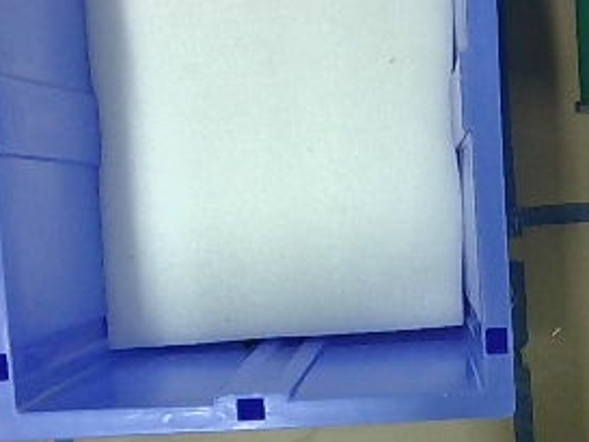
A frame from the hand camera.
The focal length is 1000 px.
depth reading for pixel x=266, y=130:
48.7 centimetres
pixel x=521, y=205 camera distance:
50.6 centimetres
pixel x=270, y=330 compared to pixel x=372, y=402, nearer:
Pixel x=372, y=402
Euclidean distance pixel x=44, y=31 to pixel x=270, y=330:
16.8 centimetres
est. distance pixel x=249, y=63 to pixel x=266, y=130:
3.2 centimetres
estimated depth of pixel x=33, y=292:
42.5 centimetres
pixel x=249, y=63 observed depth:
48.7 centimetres
